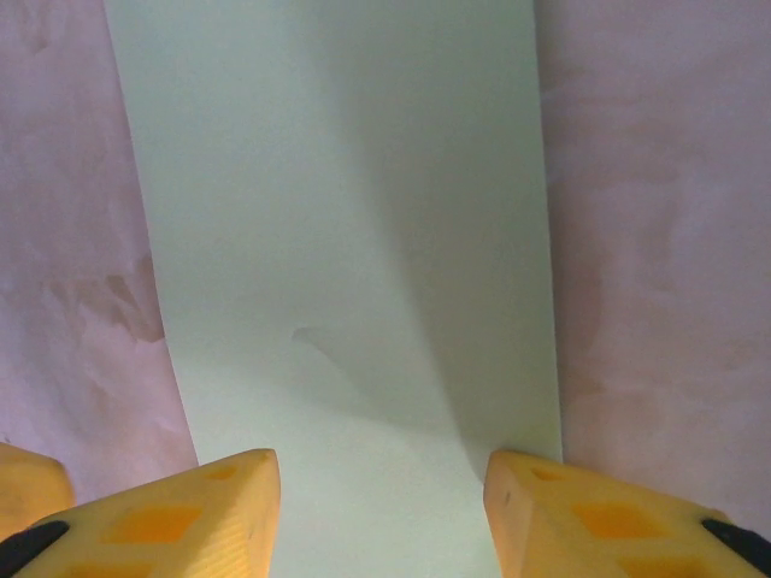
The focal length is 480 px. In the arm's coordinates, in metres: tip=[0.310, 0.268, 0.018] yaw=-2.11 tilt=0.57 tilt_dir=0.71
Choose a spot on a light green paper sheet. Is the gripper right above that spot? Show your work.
Light green paper sheet: pixel (339, 151)
Spot straight below the gripper: (411, 449)
Gap right in the picture ≈ -0.016 m
Gap up in the picture ≈ 0.062 m
Picture right, in the arm's axes = (cos(yaw), sin(yaw)) = (cos(-2.11), sin(-2.11)) = (-0.513, -0.858)
Picture up, in the arm's axes = (-sin(yaw), cos(yaw)) = (0.858, -0.513)
Move = gap right · picture right + gap up · picture up = -0.016 · (-0.513, -0.858) + 0.062 · (0.858, -0.513) = (0.061, -0.018) m
Goal = tip + move = (0.310, 0.268) + (0.061, -0.018) = (0.371, 0.250) m
Length of the move = √(0.061² + (-0.018)²) = 0.064 m
Lined up (within 0.02 m)? 0.064 ≥ 0.02, so no
